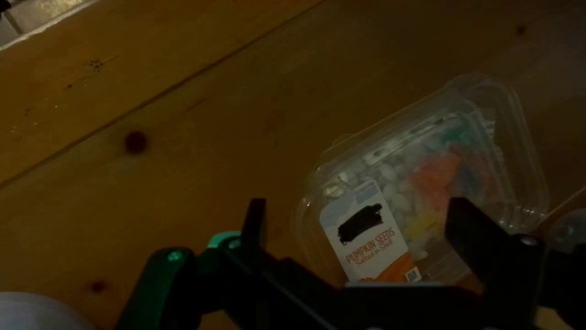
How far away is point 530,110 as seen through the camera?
34.4 centimetres

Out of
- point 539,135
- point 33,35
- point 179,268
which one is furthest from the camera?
point 539,135

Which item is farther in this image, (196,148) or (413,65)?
(413,65)

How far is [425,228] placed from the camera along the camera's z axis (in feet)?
0.91

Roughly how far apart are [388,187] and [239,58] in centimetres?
16.3

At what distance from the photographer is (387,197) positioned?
272 mm

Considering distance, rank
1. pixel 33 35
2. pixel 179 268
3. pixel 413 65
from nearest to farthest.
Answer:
pixel 179 268 → pixel 33 35 → pixel 413 65

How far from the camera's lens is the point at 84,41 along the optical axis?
256 millimetres

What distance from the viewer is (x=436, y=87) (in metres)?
0.32

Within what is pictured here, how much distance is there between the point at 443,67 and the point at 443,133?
0.08 metres

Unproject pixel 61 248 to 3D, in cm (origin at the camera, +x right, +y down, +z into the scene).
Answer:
(-18.6, 6.5, 26.7)

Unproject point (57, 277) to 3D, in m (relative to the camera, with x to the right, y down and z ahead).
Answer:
(-0.190, 0.088, 0.268)

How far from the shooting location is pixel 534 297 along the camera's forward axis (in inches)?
3.26

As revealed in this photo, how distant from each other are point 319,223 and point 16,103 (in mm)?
241

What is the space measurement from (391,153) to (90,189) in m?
0.24

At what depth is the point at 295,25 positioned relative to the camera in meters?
0.29

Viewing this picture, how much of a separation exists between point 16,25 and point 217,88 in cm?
15.2

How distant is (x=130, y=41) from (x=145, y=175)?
10.6cm

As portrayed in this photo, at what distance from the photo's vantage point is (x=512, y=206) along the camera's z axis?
11.55 inches

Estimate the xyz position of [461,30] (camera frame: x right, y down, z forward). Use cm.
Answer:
(15.7, -13.0, 31.9)

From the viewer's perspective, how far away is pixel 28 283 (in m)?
0.26

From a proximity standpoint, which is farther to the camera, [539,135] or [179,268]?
[539,135]
